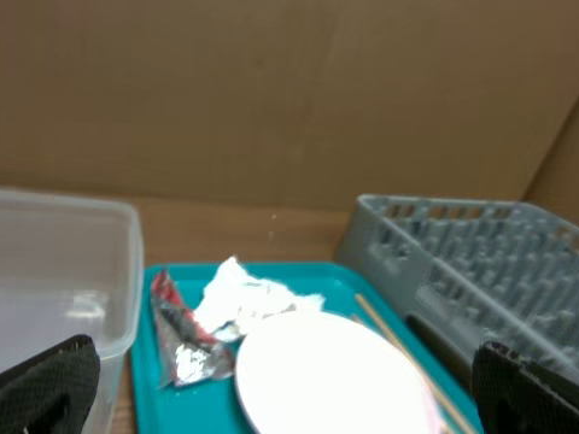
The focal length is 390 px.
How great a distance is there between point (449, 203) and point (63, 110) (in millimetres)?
617

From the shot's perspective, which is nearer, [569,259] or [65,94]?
[65,94]

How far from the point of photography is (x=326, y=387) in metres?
0.37

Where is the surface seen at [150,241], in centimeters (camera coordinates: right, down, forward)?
(-18.2, 3.2, 51.1)

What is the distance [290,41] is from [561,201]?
0.78m

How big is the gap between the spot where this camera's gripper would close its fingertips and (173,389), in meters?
0.27

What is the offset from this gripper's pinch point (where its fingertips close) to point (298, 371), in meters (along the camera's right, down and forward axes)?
(0.010, 0.114, 0.277)

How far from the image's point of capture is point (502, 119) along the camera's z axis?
0.84 metres

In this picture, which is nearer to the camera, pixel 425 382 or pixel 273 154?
pixel 425 382

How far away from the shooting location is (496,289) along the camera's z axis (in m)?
0.63

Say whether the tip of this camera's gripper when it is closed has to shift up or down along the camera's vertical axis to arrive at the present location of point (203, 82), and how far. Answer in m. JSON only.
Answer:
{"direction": "up", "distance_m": 0.229}

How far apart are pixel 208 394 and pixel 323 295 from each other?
212 mm

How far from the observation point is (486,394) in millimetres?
89

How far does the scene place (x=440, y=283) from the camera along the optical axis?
452mm

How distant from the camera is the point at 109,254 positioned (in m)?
0.37

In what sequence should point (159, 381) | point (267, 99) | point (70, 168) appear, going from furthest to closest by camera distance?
1. point (267, 99)
2. point (70, 168)
3. point (159, 381)

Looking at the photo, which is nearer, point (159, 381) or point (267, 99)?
point (159, 381)

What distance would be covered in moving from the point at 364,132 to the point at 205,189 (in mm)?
305

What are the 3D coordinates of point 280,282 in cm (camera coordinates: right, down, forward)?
(-1.2, 8.4, 50.2)

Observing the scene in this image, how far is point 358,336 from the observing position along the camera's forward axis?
424 millimetres

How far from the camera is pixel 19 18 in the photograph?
1.491 ft

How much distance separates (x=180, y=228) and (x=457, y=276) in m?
0.37

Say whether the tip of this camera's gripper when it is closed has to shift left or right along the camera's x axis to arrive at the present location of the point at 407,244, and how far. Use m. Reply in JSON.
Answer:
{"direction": "right", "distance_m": 0.149}

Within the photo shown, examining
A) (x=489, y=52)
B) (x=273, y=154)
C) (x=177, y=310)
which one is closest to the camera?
(x=177, y=310)

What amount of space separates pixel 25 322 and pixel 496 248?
29.31 inches

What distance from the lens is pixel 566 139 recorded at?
3.071ft

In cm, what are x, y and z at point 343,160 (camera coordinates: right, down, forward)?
(10.0, -10.4, 73.1)
